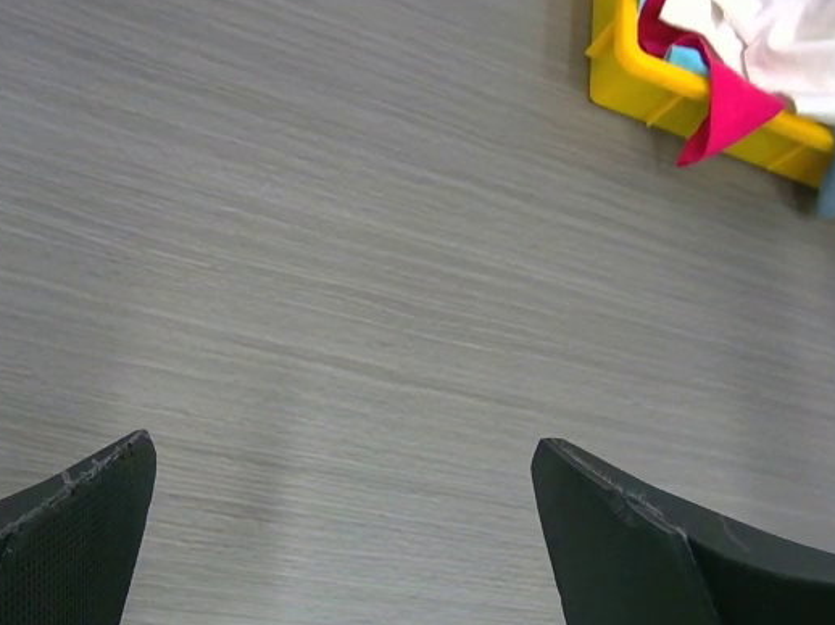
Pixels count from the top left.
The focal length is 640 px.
- the yellow bin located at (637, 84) distance from fingertips: 17.6 inches
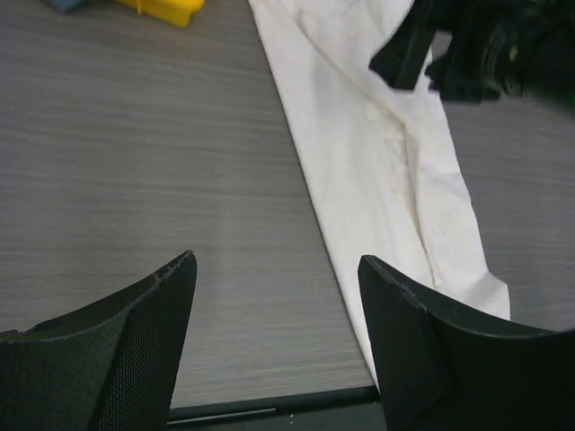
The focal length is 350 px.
- the yellow bin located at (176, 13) distance from fingertips: 14.0 inches
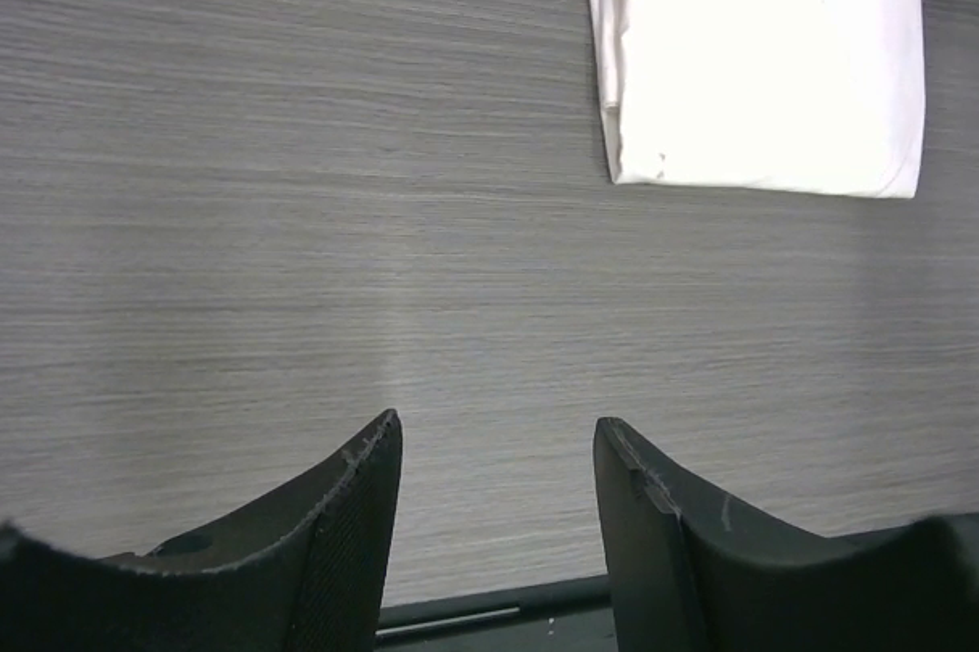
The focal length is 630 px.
- the cloth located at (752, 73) distance from fingertips: 14.2 inches
